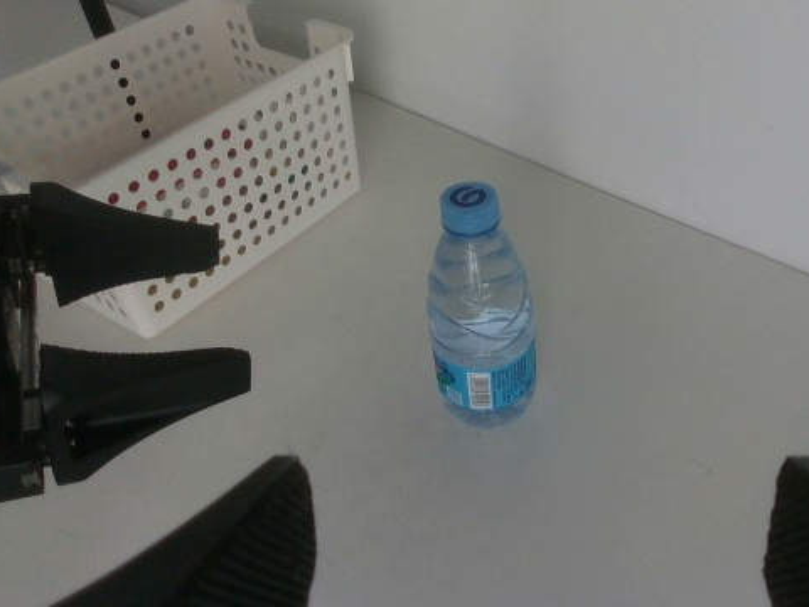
Question: The gripper must shift which way to line up with the bottle at [479, 306], left or right?
Answer: Left.

Question: How far to the left or right of where the gripper is pointing is the cap at [467, 199] (cm)?
Answer: Left 2.6 centimetres.

Question: Relative to where the hand is now, is the printed label at [487, 388] left or right?
Answer: Left.

Question: Looking down the gripper's axis, how far ahead of the tips is the cap at [467, 199] (cm)?
Answer: Approx. 29.8 centimetres.

